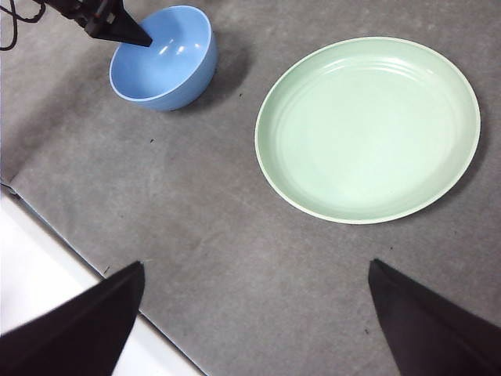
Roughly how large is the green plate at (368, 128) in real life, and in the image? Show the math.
Physical size ≈ 19.7 cm
Opposite edges: (256, 130), (479, 130)
Size in the image = 479 − 256 = 223 px
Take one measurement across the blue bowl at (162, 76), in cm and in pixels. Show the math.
Physical size ≈ 13.0 cm
Opposite edges: (130, 101), (208, 18)
Size in the image = √((208 − 130)² + (101 − 18)²) = 114 px
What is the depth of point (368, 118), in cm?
35.1
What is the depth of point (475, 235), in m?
0.287
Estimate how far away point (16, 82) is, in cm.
56.5
